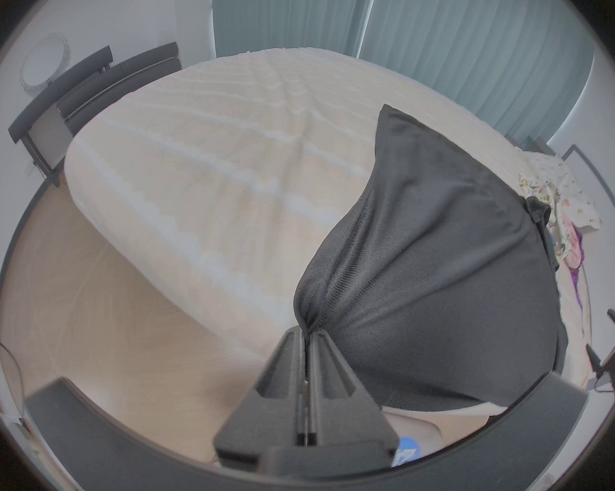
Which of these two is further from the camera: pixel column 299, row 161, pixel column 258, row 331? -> Pixel column 299, row 161
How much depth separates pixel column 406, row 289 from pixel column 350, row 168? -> ~5.6 centimetres
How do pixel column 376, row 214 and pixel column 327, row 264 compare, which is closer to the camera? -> Pixel column 327, row 264
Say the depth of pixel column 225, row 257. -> ~11.4 centimetres
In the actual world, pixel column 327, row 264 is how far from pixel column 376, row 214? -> ~6.0 centimetres
